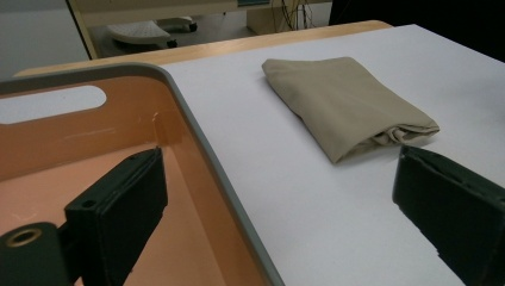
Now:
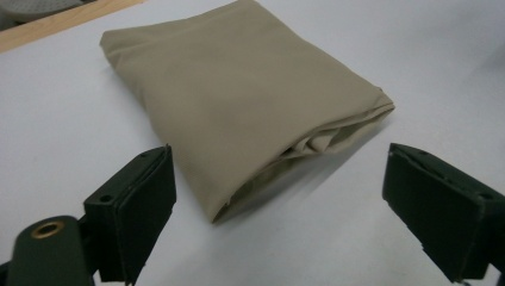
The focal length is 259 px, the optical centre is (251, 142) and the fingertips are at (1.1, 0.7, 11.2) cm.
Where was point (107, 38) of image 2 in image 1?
[269, 62]
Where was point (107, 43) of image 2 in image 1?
[269, 65]
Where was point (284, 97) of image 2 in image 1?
[376, 110]
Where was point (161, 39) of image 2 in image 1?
[302, 69]
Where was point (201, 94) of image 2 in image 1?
[330, 100]
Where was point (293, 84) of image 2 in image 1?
[380, 105]
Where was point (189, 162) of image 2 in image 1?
[329, 129]
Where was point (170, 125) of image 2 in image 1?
[315, 111]
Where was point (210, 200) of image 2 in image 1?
[339, 148]
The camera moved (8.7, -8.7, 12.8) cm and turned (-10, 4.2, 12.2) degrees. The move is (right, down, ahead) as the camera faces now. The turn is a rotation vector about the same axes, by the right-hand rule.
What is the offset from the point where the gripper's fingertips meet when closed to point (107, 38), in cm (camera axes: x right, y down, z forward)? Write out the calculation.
In image 1: (269, 62)
Lens distortion: small
Corrected for the turn = (269, 62) rotated by (10, -4.2, -12.2) degrees = (227, 9)
Disparity in x = 227 - 107 = 120 px
Pixels from centre = 227 - 251 = -24 px
Depth = (focal length * move right - pixels from centre * move ahead) / disparity = (259 * 8.7 - (-24) * 12.8) / 120 = (2253.3 - (-307.2)) / 120 = 2560.5 / 120 = 21.3 cm
Right of the camera ~ -12.0 cm
Down from the camera ~ -8.6 cm
Offset = (right, down, depth) - fingertips = (-12.0, -8.6, 21.3) - (1.1, 0.7, 11.2) = (-13.1, -9.3, 10.1) cm
Is that point where the fingertips would close? no
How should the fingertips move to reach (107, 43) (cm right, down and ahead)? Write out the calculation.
In image 1: (269, 65)
Lens distortion: small
Corrected for the turn = (269, 65) rotated by (10, -4.2, -12.2) degrees = (228, 13)
Disparity in x = 228 - 107 = 121 px
Pixels from centre = 228 - 251 = -23 px
Depth = (focal length * move right - pixels from centre * move ahead) / disparity = (259 * 8.7 - (-23) * 12.8) / 121 = (2253.3 - (-294.4)) / 121 = 2547.7 / 121 = 21.1 cm
Right of the camera = (x - centre x) * depth / focal length = (107 - 251) * 21.1 / 259 = -11.7 cm
Down from the camera = (y - centre y) * depth / focal length = (43 - 142) * 21.1 / 259 = -8.1 cm
Offset = (right, down, depth) - fingertips = (-11.7, -8.1, 21.1) - (1.1, 0.7, 11.2) = (-12.8, -8.8, 9.9) cm
Is that point where the fingertips would close? no
